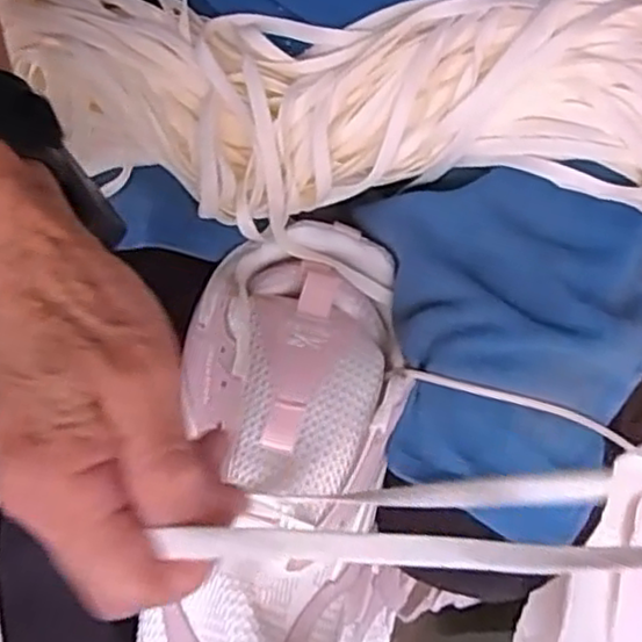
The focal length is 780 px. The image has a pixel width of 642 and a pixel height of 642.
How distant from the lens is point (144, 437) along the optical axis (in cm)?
23.1

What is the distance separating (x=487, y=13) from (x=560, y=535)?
0.246m

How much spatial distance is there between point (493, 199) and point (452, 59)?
67mm

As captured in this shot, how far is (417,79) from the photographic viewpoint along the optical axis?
13.56 inches

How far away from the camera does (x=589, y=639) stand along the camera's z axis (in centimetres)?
44.8

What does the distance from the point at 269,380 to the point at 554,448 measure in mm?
134

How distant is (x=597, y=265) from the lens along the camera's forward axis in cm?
36.8

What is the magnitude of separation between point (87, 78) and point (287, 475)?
0.191 meters

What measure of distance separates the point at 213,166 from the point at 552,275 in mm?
163

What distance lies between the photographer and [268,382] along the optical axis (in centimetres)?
36.0

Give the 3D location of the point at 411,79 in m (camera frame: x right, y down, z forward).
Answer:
(0.042, -0.113, 0.346)

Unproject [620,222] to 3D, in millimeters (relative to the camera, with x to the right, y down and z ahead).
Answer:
(147, -51, 376)

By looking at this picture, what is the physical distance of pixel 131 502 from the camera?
232 millimetres

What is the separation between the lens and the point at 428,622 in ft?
2.112

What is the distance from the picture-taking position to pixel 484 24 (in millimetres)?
336

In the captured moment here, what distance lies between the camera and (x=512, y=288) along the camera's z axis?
1.167 feet

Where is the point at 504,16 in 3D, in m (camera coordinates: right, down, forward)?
(0.084, -0.140, 0.334)
